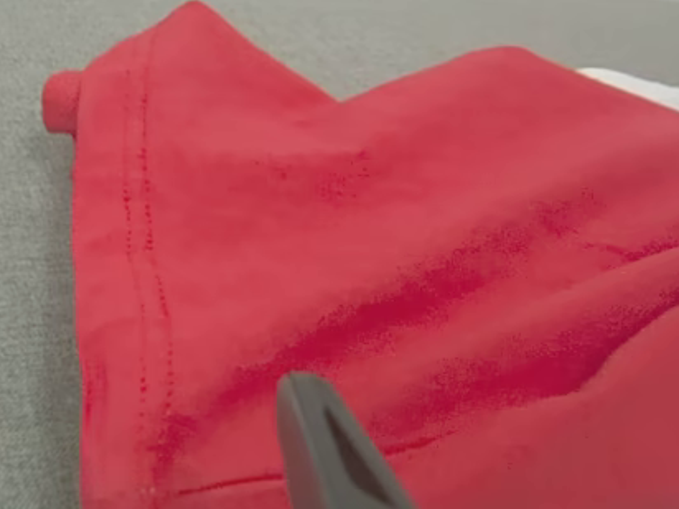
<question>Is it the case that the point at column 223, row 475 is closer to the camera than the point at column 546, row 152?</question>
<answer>Yes</answer>
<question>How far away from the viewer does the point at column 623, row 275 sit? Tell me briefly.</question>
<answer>19.4 cm from the camera.</answer>
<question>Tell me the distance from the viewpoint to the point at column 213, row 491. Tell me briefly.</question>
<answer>Somewhere near 12.7 cm.</answer>
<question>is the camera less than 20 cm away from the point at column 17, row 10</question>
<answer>No</answer>
